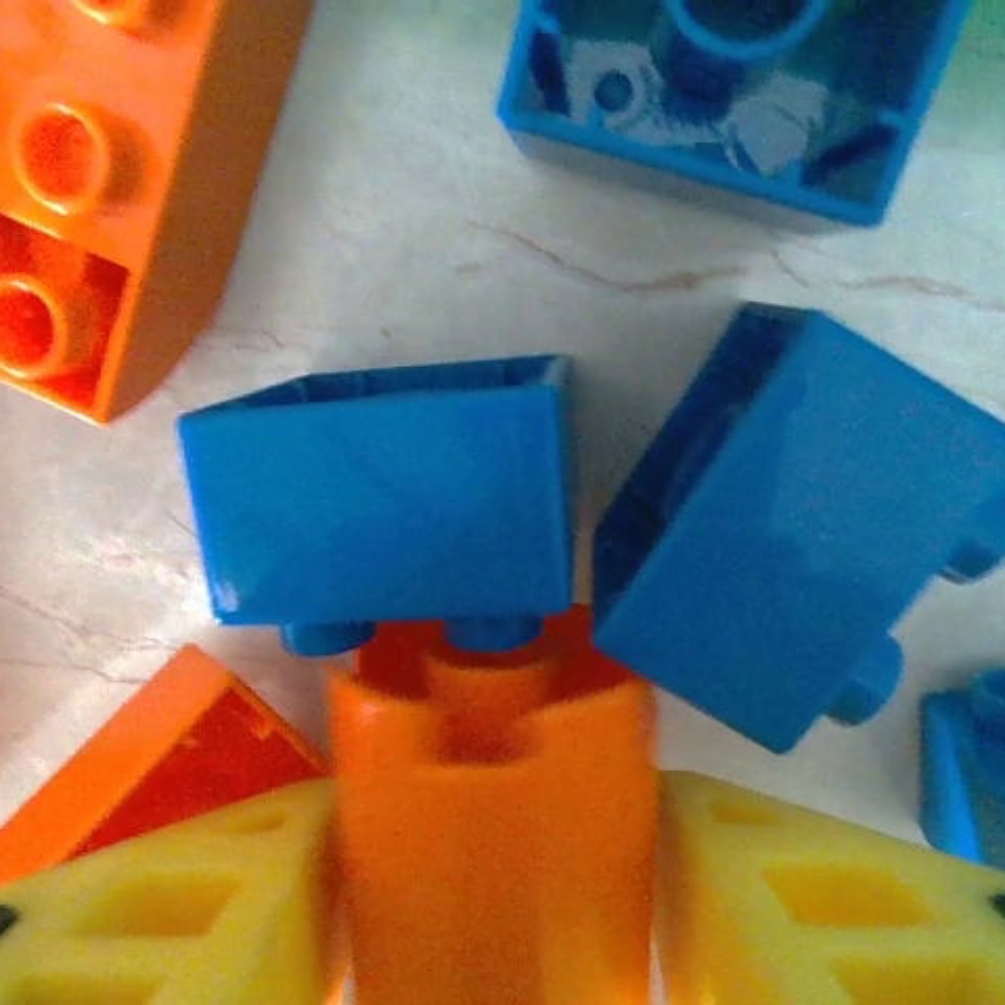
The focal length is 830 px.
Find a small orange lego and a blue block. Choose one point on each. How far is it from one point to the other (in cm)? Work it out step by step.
Small orange lego: pixel (55, 158), depth ≈ 7.3 cm
Blue block: pixel (817, 476), depth ≈ 6.1 cm
Offset across the image ≈ 7.0 cm
Depth offset = 7.3 − 6.1 = 1.2 cm
Straight-line distance = √(offset across the image² + depth offset²) = √(7.0² + 1.2²) = 7.1 cm
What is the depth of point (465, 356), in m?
0.09
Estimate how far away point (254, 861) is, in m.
0.07
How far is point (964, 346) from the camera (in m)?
0.09
